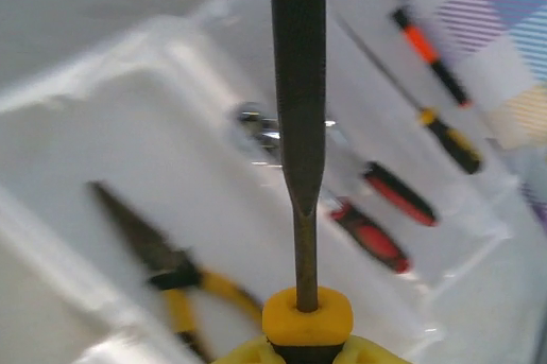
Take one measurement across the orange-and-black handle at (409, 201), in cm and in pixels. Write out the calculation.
True size ≈ 6.5 cm
Opposite edges: (366, 167), (435, 222)
Apparent size = √((435 − 366)² + (222 − 167)²) = 88 px
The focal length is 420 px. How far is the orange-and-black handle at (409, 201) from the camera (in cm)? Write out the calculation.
Depth = focal length × true size / apparent size = 420 × 6.5 / 88 = 31.0 cm
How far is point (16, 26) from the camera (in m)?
0.261
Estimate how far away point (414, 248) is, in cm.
32.8
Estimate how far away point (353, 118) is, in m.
0.281
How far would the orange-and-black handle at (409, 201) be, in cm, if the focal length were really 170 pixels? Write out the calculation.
Depth = focal length × true size / apparent size = 170 × 6.5 / 88 = 12.6 cm
